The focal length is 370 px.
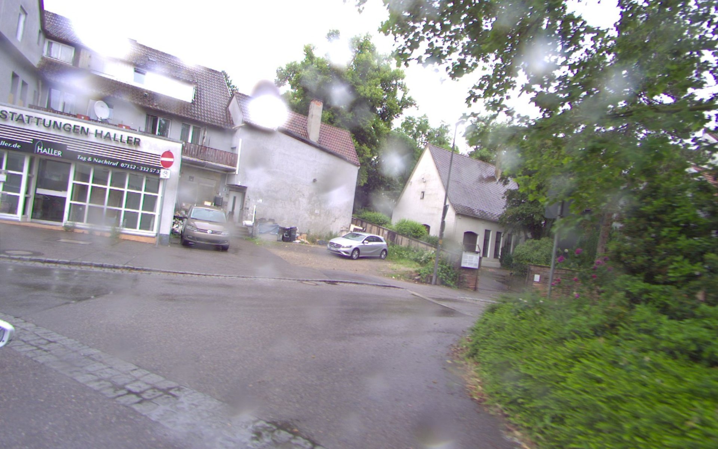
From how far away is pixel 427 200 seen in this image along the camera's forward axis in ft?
111

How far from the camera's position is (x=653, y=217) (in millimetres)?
4198

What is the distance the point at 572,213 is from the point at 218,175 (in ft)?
76.0

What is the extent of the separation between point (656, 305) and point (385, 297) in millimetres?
7798

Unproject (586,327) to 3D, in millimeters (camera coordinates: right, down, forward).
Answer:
(2255, 890, 3683)

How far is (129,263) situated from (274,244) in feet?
41.9

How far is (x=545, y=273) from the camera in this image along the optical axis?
21084 mm

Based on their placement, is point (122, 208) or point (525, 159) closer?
point (525, 159)

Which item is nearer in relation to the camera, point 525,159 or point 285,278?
point 525,159

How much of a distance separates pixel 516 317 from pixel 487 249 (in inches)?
1146

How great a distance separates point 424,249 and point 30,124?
18.4 meters

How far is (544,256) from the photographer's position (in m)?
21.7

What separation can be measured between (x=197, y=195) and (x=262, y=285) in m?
17.3

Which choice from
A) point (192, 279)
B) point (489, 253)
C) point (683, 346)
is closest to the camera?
point (683, 346)

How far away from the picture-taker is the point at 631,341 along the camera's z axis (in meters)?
3.48

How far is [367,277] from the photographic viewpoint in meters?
16.0

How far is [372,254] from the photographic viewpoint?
21.5 meters

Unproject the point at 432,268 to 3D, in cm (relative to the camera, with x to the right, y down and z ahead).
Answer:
(381, 175, 1948)

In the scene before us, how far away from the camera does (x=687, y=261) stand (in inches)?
155

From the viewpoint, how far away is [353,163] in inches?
1124

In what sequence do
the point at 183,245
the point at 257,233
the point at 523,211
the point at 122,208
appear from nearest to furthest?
the point at 122,208
the point at 183,245
the point at 257,233
the point at 523,211

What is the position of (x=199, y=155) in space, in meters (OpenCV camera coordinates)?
(-10.11, -4.80, 23.19)

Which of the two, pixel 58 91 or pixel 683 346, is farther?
pixel 58 91
